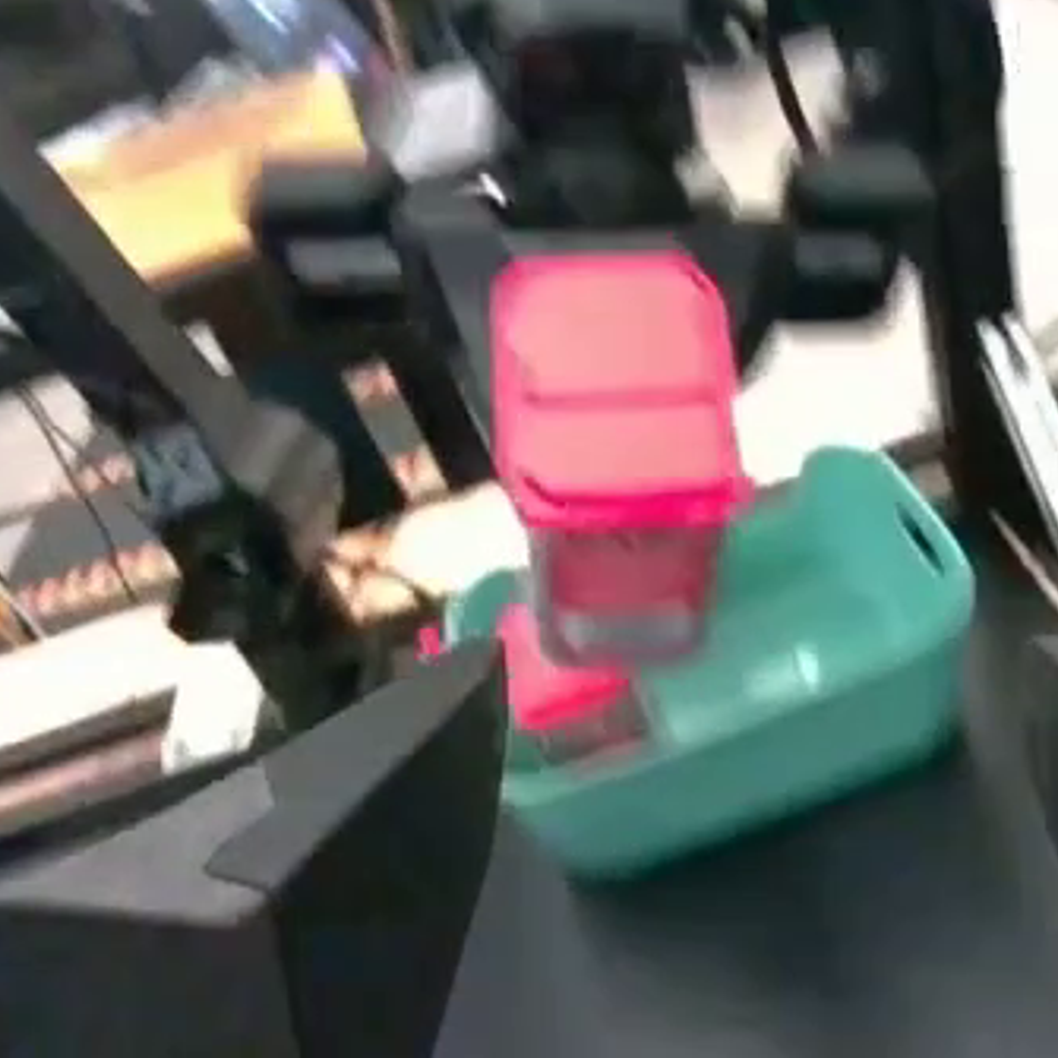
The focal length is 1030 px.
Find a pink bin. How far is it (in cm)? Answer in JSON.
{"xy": [614, 361], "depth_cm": 21.3}
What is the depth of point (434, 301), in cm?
27.6
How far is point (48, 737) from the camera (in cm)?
55.7
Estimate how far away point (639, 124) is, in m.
0.278
